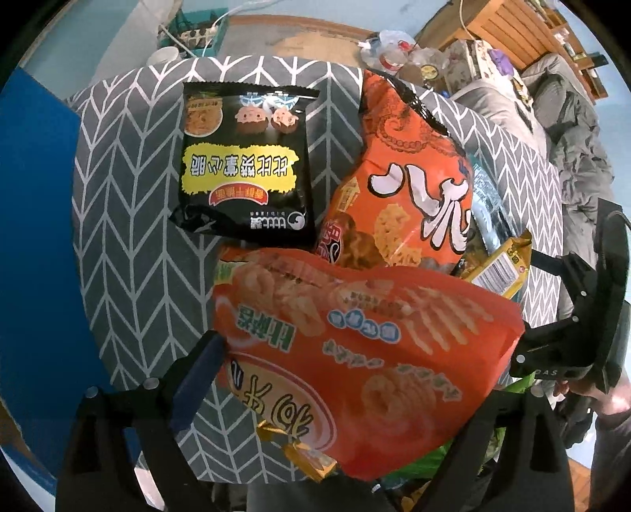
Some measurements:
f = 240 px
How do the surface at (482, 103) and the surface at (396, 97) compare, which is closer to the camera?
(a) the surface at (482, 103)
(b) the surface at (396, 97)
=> (b)
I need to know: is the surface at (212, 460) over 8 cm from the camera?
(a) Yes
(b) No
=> (a)
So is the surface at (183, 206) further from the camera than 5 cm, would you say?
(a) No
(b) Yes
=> (b)
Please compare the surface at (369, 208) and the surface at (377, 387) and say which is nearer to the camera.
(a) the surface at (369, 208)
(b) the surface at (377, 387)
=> (b)
